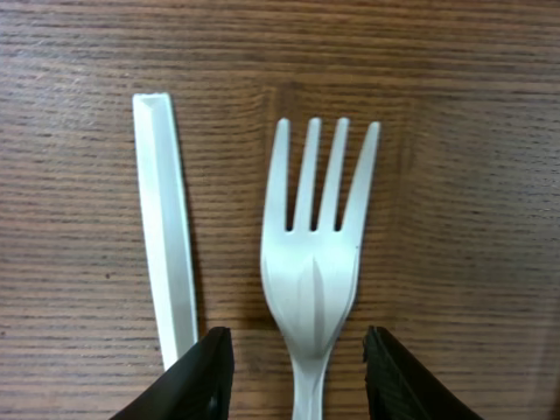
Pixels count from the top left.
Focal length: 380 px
Q: Estimate the distance between the camera and the white plastic fork located at (308, 257).
a. 17.5 centimeters
b. 30.0 centimeters
c. 10.2 centimeters
d. 51.3 centimeters
A: c
Q: Gripper needs to face the white plastic fork located at (308, 257). What's the shift across and up/down (cm)?
A: Right by 0.2 centimeters, up by 1.6 centimeters
